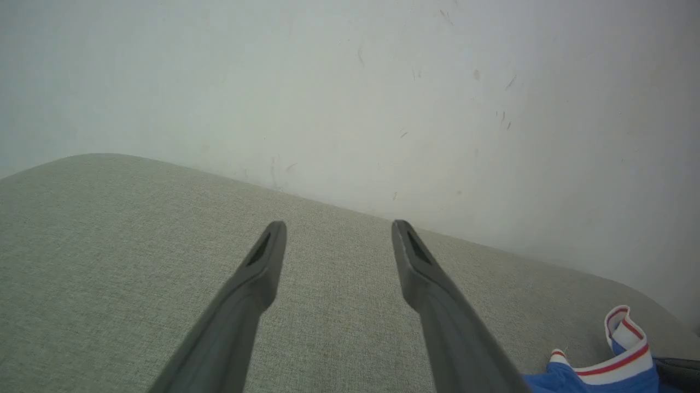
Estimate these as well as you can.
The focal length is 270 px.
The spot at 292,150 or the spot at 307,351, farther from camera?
spot at 292,150

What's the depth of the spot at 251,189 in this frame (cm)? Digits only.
41.1

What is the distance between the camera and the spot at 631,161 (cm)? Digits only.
50.6

